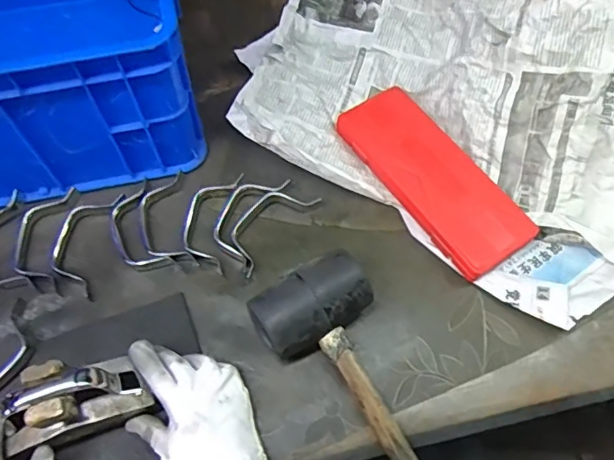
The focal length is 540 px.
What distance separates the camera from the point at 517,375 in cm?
55.1

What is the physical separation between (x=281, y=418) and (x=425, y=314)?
0.603 feet

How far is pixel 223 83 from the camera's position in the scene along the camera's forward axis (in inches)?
29.16

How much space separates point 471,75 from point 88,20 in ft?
1.760

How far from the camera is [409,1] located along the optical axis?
2.314 feet

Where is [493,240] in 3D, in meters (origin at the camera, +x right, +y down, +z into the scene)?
(0.200, 0.011, 0.577)

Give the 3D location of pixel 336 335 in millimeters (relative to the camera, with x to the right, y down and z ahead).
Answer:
(29, 103, 523)

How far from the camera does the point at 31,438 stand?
453mm

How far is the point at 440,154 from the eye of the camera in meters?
0.631

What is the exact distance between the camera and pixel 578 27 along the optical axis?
586 mm

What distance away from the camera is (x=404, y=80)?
698 mm

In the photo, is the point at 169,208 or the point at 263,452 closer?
the point at 263,452

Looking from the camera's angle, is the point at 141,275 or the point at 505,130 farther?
the point at 505,130

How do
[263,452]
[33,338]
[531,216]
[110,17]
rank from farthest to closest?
[110,17] → [531,216] → [33,338] → [263,452]

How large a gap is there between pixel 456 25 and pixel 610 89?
0.635ft

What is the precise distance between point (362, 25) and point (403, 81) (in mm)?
98

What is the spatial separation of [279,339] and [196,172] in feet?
0.832

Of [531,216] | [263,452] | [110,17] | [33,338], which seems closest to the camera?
[263,452]

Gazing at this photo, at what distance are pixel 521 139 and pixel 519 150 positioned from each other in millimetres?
13

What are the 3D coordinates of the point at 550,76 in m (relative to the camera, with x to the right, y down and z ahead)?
(0.275, -0.174, 0.609)

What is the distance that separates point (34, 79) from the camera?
468mm

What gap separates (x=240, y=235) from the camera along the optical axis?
61.1 cm
